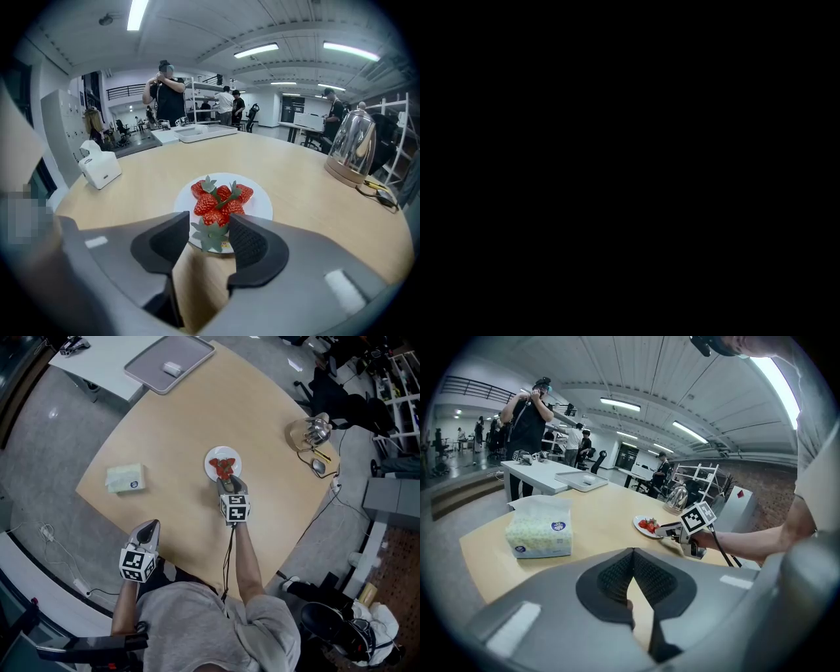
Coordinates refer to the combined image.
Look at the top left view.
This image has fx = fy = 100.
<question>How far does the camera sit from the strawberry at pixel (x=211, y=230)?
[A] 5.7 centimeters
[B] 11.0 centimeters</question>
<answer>B</answer>
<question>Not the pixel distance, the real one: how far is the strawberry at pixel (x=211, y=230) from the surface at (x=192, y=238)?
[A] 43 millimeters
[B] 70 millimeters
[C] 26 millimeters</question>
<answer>C</answer>
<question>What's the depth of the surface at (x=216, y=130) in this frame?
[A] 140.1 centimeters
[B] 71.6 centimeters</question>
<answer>B</answer>
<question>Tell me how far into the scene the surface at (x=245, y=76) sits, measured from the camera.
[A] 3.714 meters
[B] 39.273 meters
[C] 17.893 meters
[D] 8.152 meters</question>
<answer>A</answer>
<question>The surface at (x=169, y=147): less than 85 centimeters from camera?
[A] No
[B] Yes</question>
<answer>B</answer>
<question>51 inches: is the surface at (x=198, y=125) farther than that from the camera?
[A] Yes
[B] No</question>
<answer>B</answer>
